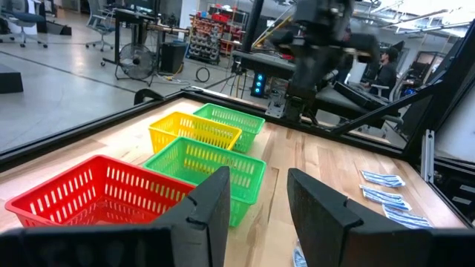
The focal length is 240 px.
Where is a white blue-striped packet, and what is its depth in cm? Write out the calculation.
Location: (391, 181)
Endpoints: (363, 177), (405, 182)
Size in pixels = √((405 - 363)² + (182 - 177)²) = 42 px
True size ≈ 10.3 cm
Depth = focal length · true size / size in pixels = 240 · 10.3 / 42 = 58.9 cm
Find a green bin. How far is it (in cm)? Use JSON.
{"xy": [190, 159], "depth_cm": 42.2}
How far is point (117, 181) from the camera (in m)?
0.32
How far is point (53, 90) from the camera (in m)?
2.43
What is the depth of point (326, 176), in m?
0.52
